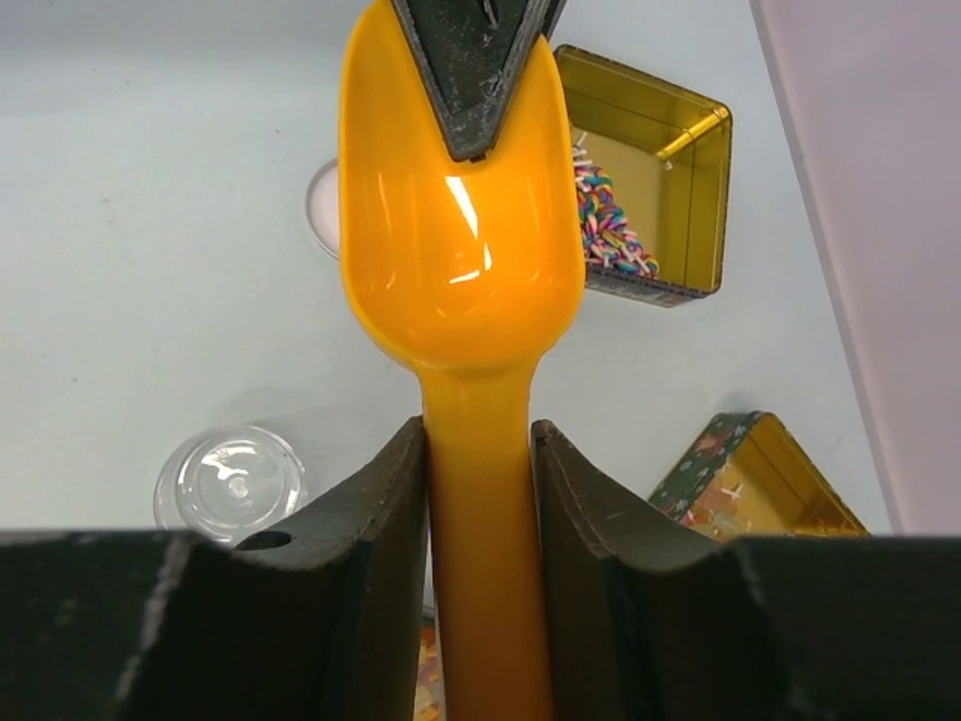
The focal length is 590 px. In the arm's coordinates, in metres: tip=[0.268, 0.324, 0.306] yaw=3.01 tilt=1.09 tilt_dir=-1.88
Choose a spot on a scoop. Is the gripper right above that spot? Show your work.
Scoop: pixel (461, 262)
Spot straight below the gripper: (482, 430)
Error right in the picture ≈ -0.004 m
Error up in the picture ≈ 0.046 m
Picture right, in the arm's axes = (cos(yaw), sin(yaw)) = (cos(3.01), sin(3.01)) = (-0.991, 0.131)
Picture up, in the arm's axes = (-sin(yaw), cos(yaw)) = (-0.131, -0.991)
Move = error right · picture right + error up · picture up = -0.004 · (-0.991, 0.131) + 0.046 · (-0.131, -0.991) = (-0.002, -0.046) m
Target = tip + move = (0.268, 0.324) + (-0.002, -0.046) = (0.266, 0.278) m
Distance to move = √((-0.002)² + (-0.046)²) = 0.046 m
Lined up (within 0.02 m)? 0.046 ≥ 0.02, so no
